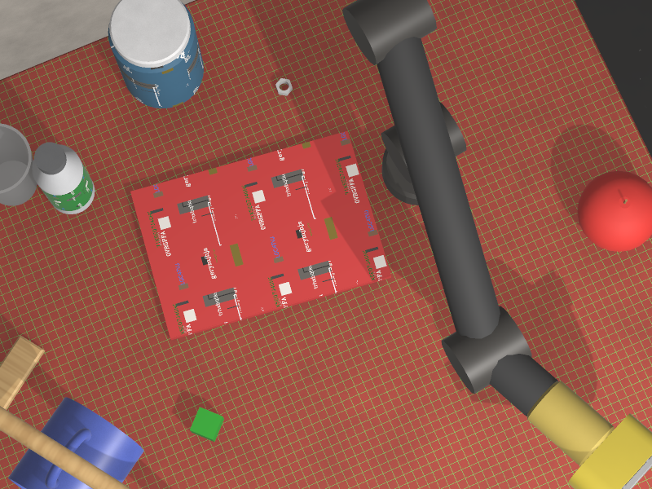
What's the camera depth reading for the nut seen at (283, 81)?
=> 1.81 m
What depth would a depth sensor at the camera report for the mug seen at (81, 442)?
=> 1.50 m
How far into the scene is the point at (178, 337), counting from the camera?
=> 1.76 m
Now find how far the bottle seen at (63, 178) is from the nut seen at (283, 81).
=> 0.28 m
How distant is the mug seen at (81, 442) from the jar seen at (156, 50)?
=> 0.41 m
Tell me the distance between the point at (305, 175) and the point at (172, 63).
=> 0.20 m
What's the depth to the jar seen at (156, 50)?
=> 1.67 m
